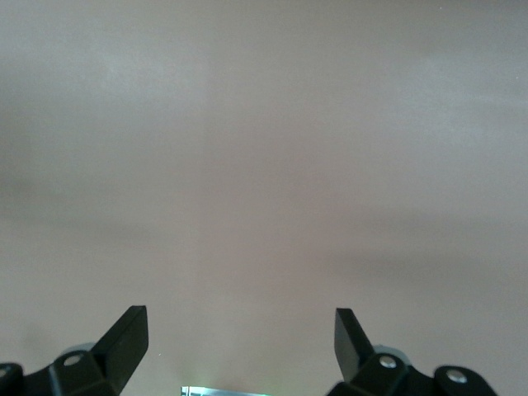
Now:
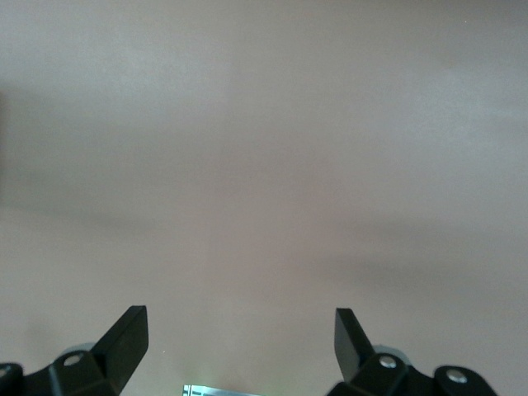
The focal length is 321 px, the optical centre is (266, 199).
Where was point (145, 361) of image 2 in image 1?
[142, 365]
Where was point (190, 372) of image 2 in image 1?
[188, 373]
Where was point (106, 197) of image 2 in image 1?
[93, 203]
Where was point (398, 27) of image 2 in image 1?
[373, 18]
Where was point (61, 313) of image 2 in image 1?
[56, 321]
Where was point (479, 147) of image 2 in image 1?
[462, 133]
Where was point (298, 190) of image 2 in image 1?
[283, 186]
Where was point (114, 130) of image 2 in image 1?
[96, 136]
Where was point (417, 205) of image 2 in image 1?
[404, 195]
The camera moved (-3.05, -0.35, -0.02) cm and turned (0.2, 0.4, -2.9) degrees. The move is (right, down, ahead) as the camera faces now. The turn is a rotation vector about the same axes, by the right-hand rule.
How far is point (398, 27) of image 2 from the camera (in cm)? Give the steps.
In image 1: (373, 18)
Lens distortion: small
With the camera's turn undone = (373, 18) rotated by (-0.2, -0.4, 2.9) degrees = (379, 25)
Shift in x = 379 - 398 = -19 px
Pixels from centre = 379 - 266 = 113 px
Depth = (focal length * move right - pixels from centre * move ahead) / shift = (321 * (-3.05) - 113 * (-0.02)) / (-19) = (-979.05 - (-2.26)) / (-19) = -976.79 / (-19) = 51.4 cm
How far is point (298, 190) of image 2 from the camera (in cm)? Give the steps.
In image 1: (283, 186)
Lens distortion: small
With the camera's turn undone = (283, 186) rotated by (-0.2, -0.4, 2.9) degrees = (281, 188)
Shift in x = 281 - 298 = -17 px
Pixels from centre = 281 - 266 = 15 px
Depth = (focal length * move right - pixels from centre * move ahead) / shift = (321 * (-3.05) - 15 * (-0.02)) / (-17) = (-979.05 - (-0.3)) / (-17) = -978.75 / (-17) = 57.6 cm
